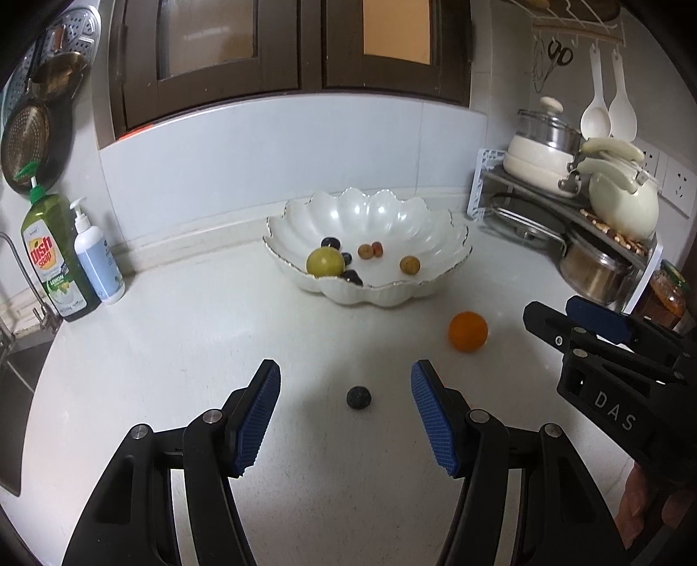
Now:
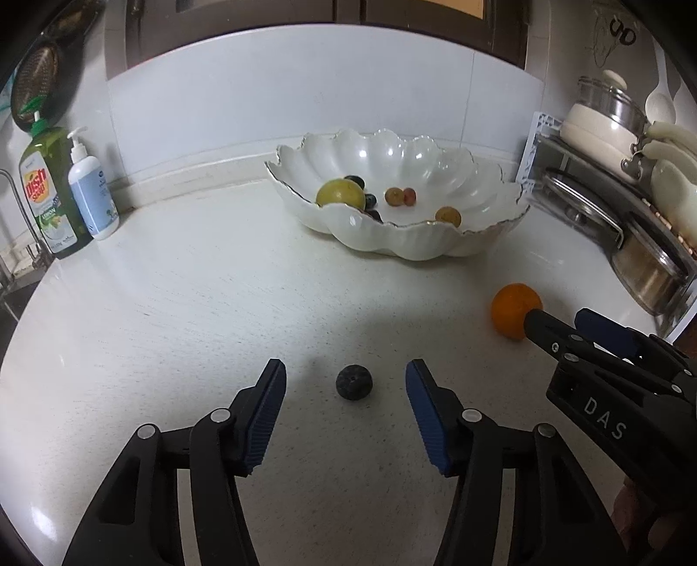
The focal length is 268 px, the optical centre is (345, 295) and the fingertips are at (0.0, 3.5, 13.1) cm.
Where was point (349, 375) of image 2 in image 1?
[354, 393]
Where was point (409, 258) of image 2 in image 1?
[384, 305]
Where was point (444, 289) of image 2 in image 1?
[414, 323]
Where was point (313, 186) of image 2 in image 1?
[299, 249]
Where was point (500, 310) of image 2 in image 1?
[455, 334]
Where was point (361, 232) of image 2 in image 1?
[347, 293]
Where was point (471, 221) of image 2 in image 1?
[427, 264]
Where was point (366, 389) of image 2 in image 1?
[366, 402]
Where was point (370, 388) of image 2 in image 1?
[369, 401]
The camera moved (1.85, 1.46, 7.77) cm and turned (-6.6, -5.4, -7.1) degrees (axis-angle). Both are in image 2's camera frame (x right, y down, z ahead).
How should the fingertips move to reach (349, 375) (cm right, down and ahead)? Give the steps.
Match in image 1: (354, 393)
Lens distortion: small
Corrected for the turn = (354, 393) rotated by (6.6, 5.4, 7.1) degrees = (369, 362)
Shift in x = 369 − 349 = 20 px
Pixels from centre = 369 − 345 = 24 px
Depth = (focal length × move right − pixels from centre × move ahead) ÷ shift = (268 × 1.85 − 24 × 7.77) ÷ 20 = (495.8 − 186.48) ÷ 20 = 309.32 ÷ 20 = 15.5 cm
Right of the camera ≈ 0.2 cm
Down from the camera ≈ 4.8 cm
From the fingertips = (right, down, depth) − fingertips = (0.2, 4.8, 15.5) − (0.0, 3.5, 13.1) = (0.2, 1.3, 2.4) cm
Between the fingers? no
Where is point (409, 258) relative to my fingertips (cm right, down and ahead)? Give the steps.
Match in image 1: (384, 305)
Lens distortion: too large to triangulate
Depth by eye ≈ 21.3 cm
Right of the camera = (x − centre x) × depth ÷ focal length = (409 − 345) × 21.3 ÷ 268 = 5.1 cm
Down from the camera = (y − centre y) × depth ÷ focal length = (258 − 295) × 21.3 ÷ 268 = -2.9 cm
From the fingertips = (right, down, depth) − fingertips = (5.1, -2.9, 21.3) − (0.0, 3.5, 13.1) = (5.1, -6.4, 8.2) cm
Between the fingers? no
